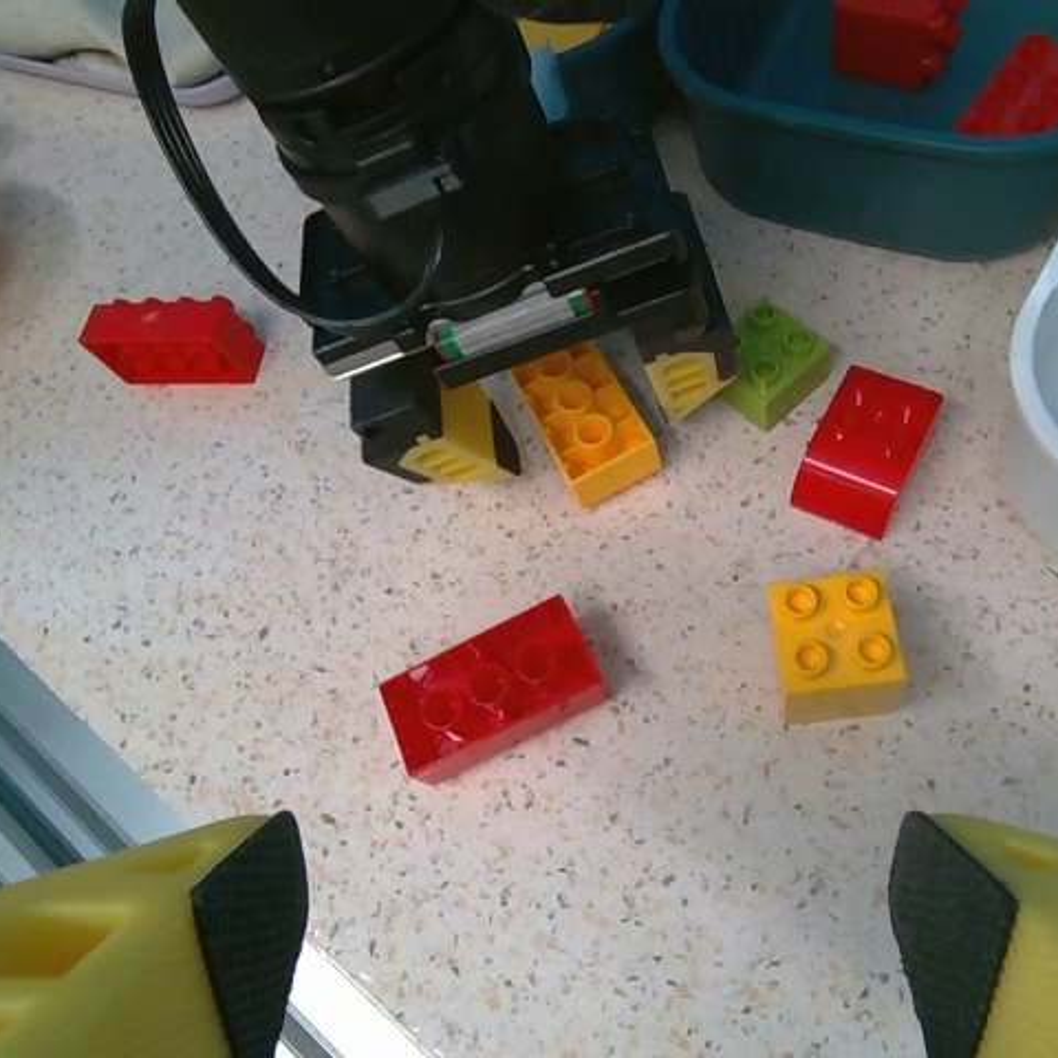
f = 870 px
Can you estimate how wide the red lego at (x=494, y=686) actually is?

3.5 cm

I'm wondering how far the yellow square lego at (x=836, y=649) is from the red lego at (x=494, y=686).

10.0 cm

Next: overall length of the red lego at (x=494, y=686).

6.3 cm

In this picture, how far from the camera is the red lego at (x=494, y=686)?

25.9 cm

